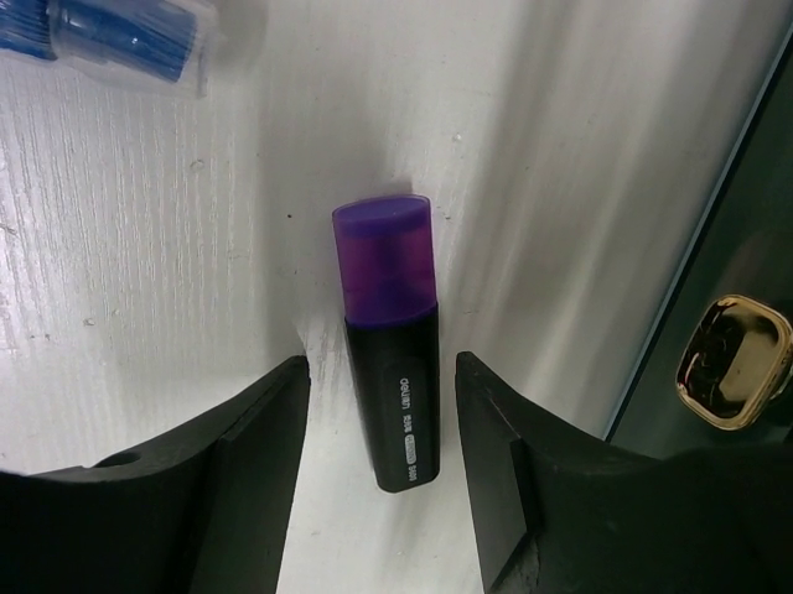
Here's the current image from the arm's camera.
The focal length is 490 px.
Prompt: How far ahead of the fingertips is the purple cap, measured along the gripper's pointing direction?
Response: Roughly 1.2 cm

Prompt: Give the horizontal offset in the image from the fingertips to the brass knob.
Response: 10.4 cm to the right

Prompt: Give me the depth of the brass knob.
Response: Roughly 14.2 cm

